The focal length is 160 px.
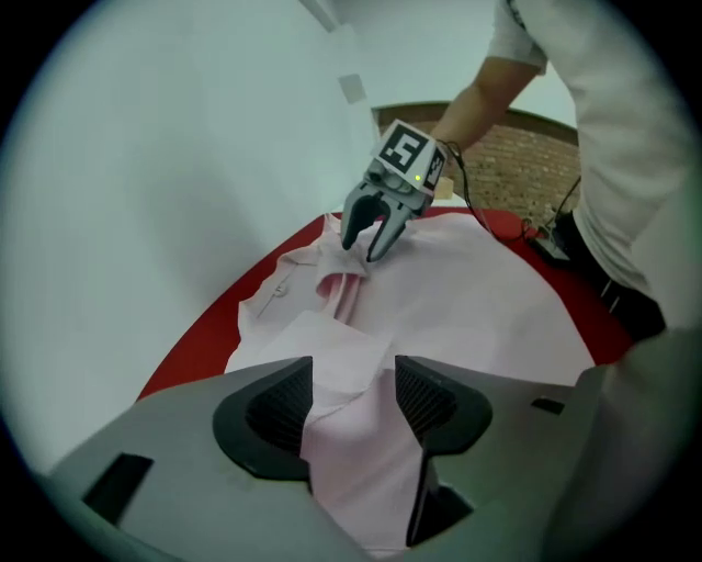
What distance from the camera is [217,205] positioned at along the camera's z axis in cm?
30.0

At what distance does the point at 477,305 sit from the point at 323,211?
719mm

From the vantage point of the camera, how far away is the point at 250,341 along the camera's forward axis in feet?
0.607

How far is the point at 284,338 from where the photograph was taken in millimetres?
183

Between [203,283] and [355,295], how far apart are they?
328mm

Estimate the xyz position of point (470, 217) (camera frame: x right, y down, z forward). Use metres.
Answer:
(0.308, -0.162, 0.381)

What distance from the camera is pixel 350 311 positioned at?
0.213 metres

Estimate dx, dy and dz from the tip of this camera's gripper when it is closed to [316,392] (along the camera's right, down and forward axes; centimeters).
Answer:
(-4.3, 5.0, 2.1)

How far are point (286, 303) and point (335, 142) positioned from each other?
0.996 meters

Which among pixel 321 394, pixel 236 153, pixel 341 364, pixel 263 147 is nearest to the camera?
pixel 321 394

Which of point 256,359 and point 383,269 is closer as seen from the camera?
point 256,359

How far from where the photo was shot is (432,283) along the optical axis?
23.1 cm

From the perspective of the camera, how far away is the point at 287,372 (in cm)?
6.7

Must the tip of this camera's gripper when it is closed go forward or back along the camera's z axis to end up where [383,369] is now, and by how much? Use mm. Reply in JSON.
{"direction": "forward", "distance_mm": 32}

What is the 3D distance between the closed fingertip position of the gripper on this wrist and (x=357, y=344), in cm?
6.0

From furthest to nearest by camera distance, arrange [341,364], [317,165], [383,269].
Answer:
1. [317,165]
2. [383,269]
3. [341,364]

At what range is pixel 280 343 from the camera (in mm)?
179

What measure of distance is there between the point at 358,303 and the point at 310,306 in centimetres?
7.2

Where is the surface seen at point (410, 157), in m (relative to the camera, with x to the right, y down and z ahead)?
(0.065, -0.143, 0.166)

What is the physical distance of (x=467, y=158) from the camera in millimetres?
1071

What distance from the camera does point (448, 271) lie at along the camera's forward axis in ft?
0.817

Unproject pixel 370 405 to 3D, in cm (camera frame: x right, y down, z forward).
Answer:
(1.2, 10.5, 11.6)

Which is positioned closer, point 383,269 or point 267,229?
point 383,269

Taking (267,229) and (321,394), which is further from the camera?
(267,229)

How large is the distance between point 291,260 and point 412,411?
1.152 ft

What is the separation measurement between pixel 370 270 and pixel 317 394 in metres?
0.195

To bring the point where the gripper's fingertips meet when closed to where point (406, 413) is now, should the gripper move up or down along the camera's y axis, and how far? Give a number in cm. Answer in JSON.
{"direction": "down", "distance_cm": 2.4}
